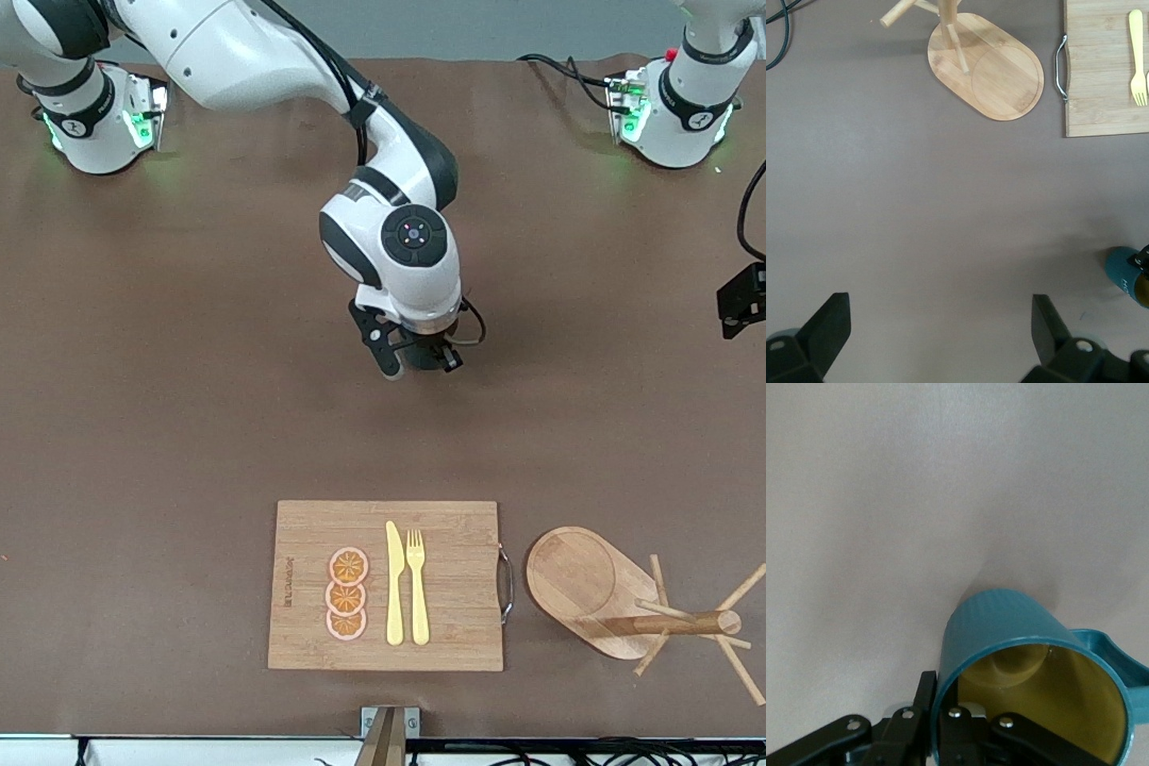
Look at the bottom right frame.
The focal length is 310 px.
Q1. The cup near 1037,686: less than 90 millimetres from camera?
A1. No.

Q2. Point 1068,607: less than 90 millimetres from camera?
A2. No.

Q3. Point 973,558: less than 90 millimetres from camera?
A3. No.

Q4. Point 1099,416: less than 400 millimetres from camera?
A4. Yes.

Q5. Point 1131,412: less than 390 millimetres from camera?
A5. Yes.

